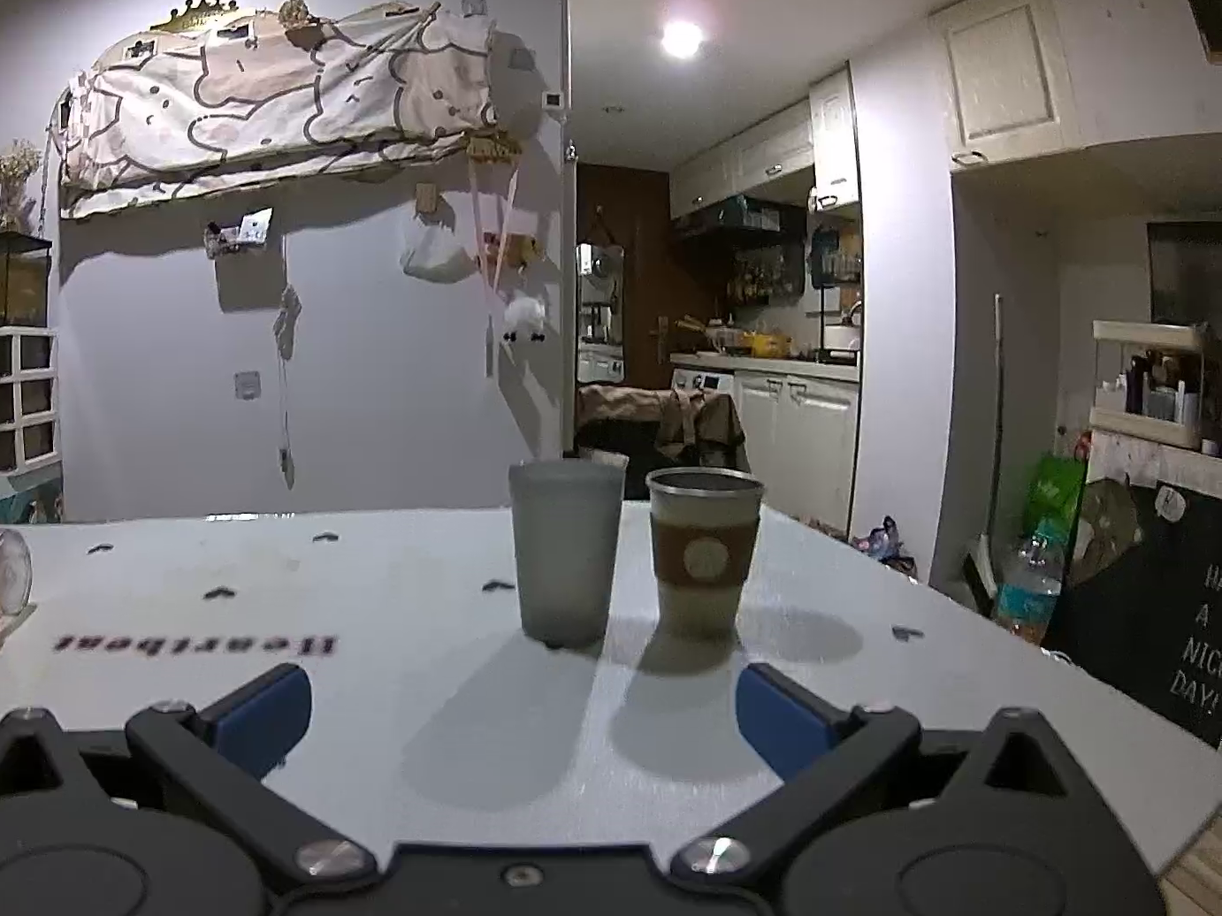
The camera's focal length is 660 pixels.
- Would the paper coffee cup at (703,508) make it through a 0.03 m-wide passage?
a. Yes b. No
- b.
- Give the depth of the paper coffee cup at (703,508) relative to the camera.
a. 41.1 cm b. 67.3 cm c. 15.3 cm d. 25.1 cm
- a.
